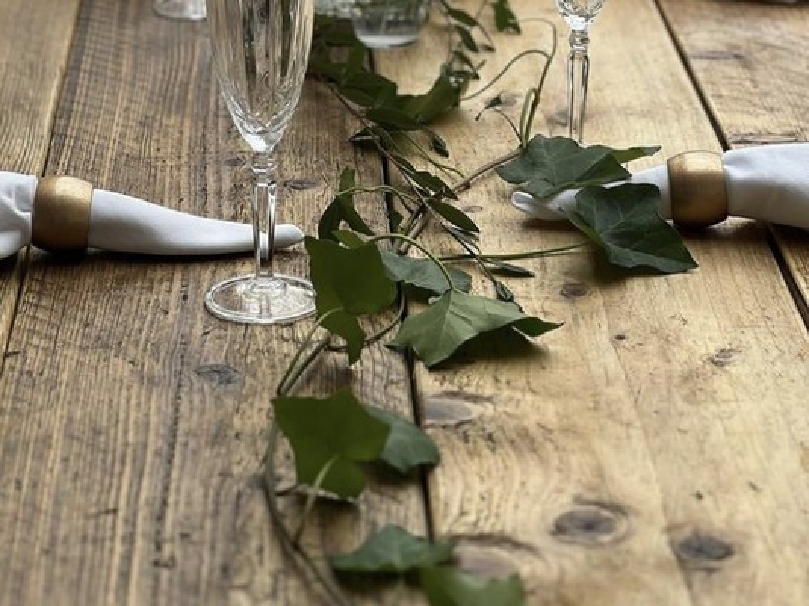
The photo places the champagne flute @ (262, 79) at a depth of 4 ft.
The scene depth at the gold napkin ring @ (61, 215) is 5 ft.
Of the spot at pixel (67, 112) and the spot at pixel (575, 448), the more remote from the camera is the spot at pixel (67, 112).
